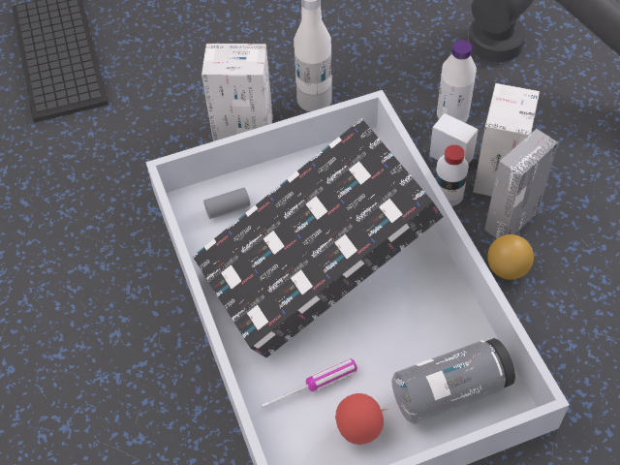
far object the jar located at x=452, y=380 vs the surface at x=129, y=179 ... the surface at x=129, y=179
the cylinder located at x=227, y=202–the box located at x=315, y=238 distance ... 0.2 meters
more remote of the surface at x=184, y=2 and the surface at x=494, y=100 ... the surface at x=184, y=2
the cylinder located at x=227, y=202 distance to camera ... 1.5 meters
spatial distance the surface at x=463, y=112 to the surface at x=450, y=234 ... 0.3 meters
range to the box located at x=315, y=238 ... 1.3 meters
camera range to the surface at x=450, y=234 ... 1.4 meters
farther item, the surface at x=544, y=118 vs the surface at x=217, y=259 ... the surface at x=544, y=118
